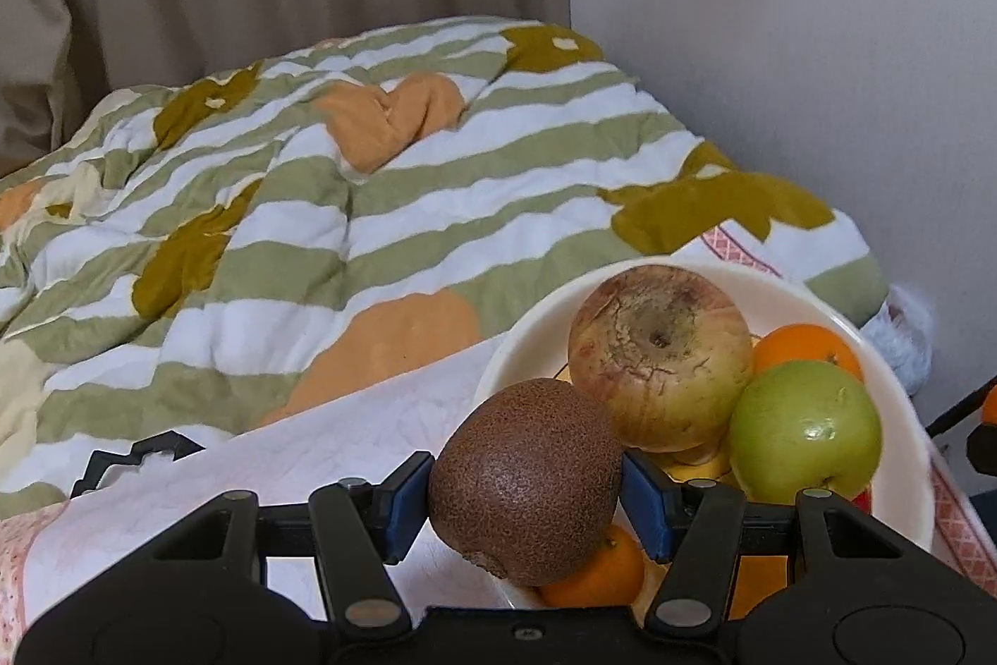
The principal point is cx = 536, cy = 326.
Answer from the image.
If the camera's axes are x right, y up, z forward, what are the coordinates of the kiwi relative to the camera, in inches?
(0.0, -1.4, 4.9)

